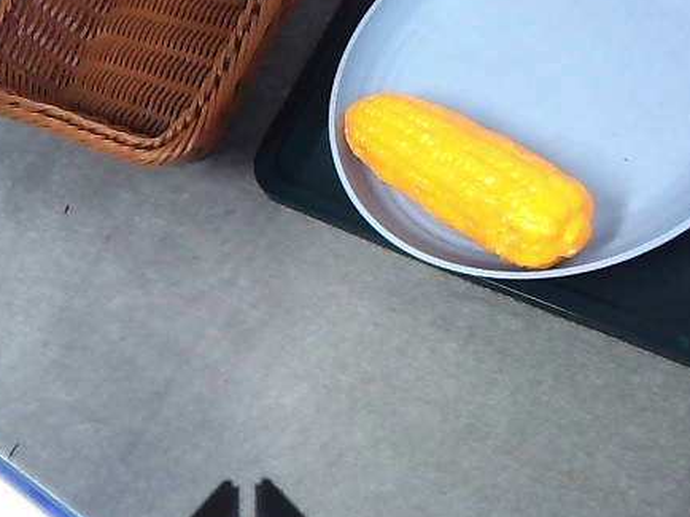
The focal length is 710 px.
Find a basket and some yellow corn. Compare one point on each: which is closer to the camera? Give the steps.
Basket: at (132, 69), depth ≈ 46.5 cm
Yellow corn: at (479, 180), depth ≈ 31.1 cm
Comparison: 31.1 < 46.5
Answer: yellow corn
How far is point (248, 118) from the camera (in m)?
0.43
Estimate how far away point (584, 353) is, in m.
0.32
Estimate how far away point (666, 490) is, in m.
0.29
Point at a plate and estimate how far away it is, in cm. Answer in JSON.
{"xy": [589, 53], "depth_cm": 35.3}
